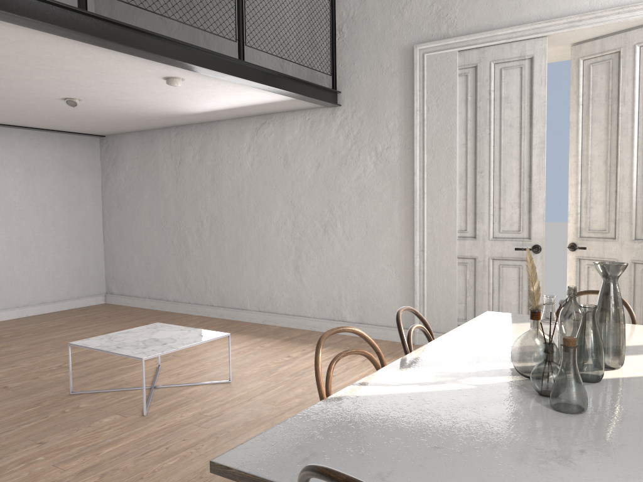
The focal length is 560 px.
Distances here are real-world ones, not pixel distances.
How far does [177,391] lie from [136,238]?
13.5 ft

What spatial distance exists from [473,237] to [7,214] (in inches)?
226

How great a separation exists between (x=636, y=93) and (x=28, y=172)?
7.00 m

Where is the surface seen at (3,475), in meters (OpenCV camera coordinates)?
(-1.67, 1.20, 2.92)

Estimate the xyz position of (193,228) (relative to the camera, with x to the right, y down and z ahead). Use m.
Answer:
(-1.67, -0.22, 7.23)

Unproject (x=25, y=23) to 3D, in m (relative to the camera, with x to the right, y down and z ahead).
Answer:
(-1.68, -1.27, 3.17)

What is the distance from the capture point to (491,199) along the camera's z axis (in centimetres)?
512

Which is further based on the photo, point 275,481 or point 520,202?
point 520,202

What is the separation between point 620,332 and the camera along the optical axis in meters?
1.99

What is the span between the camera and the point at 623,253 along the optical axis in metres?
4.72

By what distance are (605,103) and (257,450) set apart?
183 inches

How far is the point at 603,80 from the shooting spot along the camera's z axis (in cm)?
482

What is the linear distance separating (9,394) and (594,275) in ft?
16.2

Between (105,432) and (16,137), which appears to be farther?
(16,137)

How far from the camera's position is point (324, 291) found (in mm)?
6170

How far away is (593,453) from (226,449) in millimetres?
2315

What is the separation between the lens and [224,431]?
11.3 feet

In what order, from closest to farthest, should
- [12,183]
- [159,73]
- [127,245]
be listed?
[159,73], [12,183], [127,245]

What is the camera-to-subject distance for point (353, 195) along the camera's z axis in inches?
232

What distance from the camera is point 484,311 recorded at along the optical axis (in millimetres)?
5215

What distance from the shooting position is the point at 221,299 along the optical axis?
704cm

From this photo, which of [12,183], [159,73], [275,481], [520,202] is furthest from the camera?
[12,183]
